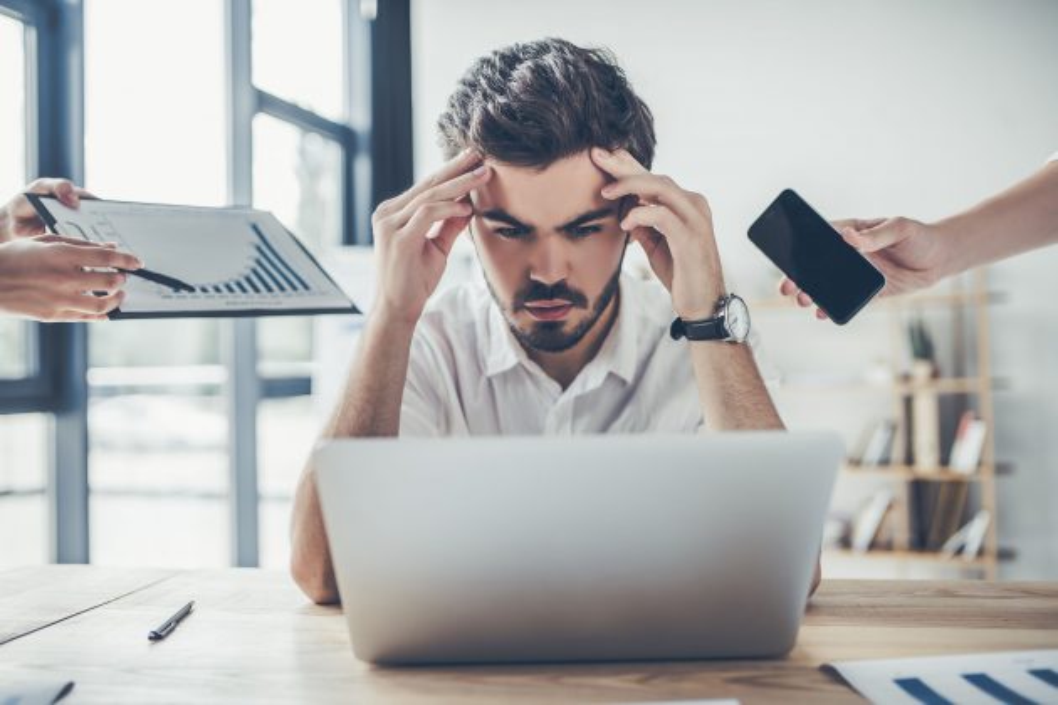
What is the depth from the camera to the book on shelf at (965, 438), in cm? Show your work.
Edges: (973, 411), (956, 473)
Physical size across the view ~ 25.2 cm
Apparent size = sqrt((973 - 956)**2 + (473 - 411)**2) = 64 px
Focal length ~ 840 px
Depth = focal length * physical size / apparent size = 840 * 25.2 / 64 = 330.8 cm
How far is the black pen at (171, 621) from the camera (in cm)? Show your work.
Edges: (148, 641), (195, 604)
Physical size across the view ~ 6.4 cm
Apparent size = sqrt((195 - 148)**2 + (641 - 604)**2) = 60 px
Depth = focal length * physical size / apparent size = 840 * 6.4 / 60 = 89.6 cm
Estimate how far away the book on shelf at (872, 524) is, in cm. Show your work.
Edges: (884, 489), (854, 551)
Physical size across the view ~ 28.2 cm
Apparent size = sqrt((884 - 854)**2 + (551 - 489)**2) = 69 px
Depth = focal length * physical size / apparent size = 840 * 28.2 / 69 = 343.3 cm
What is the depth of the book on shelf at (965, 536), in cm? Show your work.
Edges: (943, 556), (991, 514)
Physical size across the view ~ 25.3 cm
Apparent size = sqrt((991 - 943)**2 + (556 - 514)**2) = 64 px
Depth = focal length * physical size / apparent size = 840 * 25.3 / 64 = 332.1 cm
